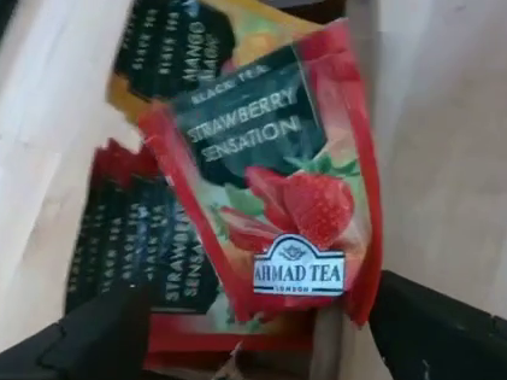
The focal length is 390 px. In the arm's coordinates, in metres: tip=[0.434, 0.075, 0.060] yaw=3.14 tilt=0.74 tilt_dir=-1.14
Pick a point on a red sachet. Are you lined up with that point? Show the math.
Red sachet: pixel (276, 185)
Going straight down, the gripper lands at: (254, 281)
Gap right in the image: about 0.011 m
Gap up in the image: about 0.022 m
Image right, in the arm's axes = (cos(yaw), sin(yaw)) = (cos(3.14), sin(3.14)) = (-1.000, 0.002)
Image up, in the arm's axes = (-sin(yaw), cos(yaw)) = (-0.002, -1.000)
Move = gap right * image right + gap up * image up = 0.011 * (-1.000, 0.002) + 0.022 * (-0.002, -1.000) = (-0.011, -0.022) m
New position = tip + move = (0.434, 0.075) + (-0.011, -0.022) = (0.423, 0.053) m
Length of the move = sqrt((-0.011)^2 + (-0.022)^2) = 0.025 m
Lined up (within 0.02 m)? 0.025 >= 0.02, so no
